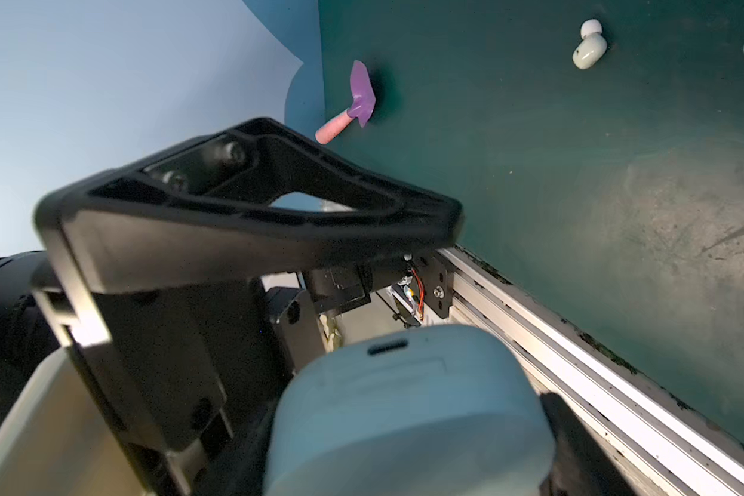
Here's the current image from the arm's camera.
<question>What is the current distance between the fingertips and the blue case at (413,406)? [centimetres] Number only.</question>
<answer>2.9</answer>
